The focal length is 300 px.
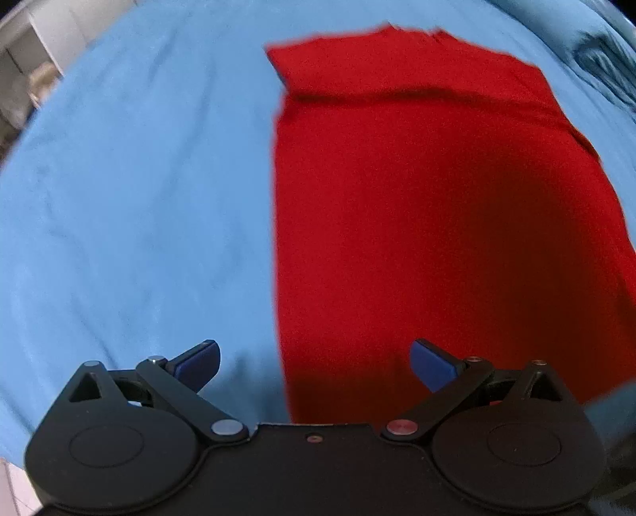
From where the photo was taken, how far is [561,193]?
0.714 feet

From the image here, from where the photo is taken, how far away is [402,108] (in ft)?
0.84

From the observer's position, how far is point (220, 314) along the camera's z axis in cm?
19.8

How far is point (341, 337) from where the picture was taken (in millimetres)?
183

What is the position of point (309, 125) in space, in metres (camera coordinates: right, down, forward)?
(-0.005, -0.140, 0.251)

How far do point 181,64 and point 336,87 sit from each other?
0.27m

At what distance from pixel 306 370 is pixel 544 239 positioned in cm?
23.0

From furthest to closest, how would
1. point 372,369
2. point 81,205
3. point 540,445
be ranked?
point 81,205, point 372,369, point 540,445

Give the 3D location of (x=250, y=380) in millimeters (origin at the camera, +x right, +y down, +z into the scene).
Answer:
(-41, 69, 181)

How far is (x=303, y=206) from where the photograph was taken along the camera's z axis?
218 mm

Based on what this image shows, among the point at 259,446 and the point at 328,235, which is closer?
the point at 259,446

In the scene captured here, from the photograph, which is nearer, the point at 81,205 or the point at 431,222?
the point at 431,222

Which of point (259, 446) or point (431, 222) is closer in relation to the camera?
point (259, 446)

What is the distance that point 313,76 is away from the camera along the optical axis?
285mm

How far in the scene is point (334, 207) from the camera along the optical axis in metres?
0.22

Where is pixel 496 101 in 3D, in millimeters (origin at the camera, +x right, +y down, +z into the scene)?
(220, -211, 259)

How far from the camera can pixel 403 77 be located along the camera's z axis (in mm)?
277

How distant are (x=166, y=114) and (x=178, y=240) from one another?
0.19 metres

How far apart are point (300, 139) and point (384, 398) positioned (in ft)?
0.72

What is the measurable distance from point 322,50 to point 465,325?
37.4 centimetres

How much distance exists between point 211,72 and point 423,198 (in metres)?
0.33

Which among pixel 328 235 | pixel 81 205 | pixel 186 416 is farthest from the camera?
pixel 81 205

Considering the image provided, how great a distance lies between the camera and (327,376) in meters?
0.18
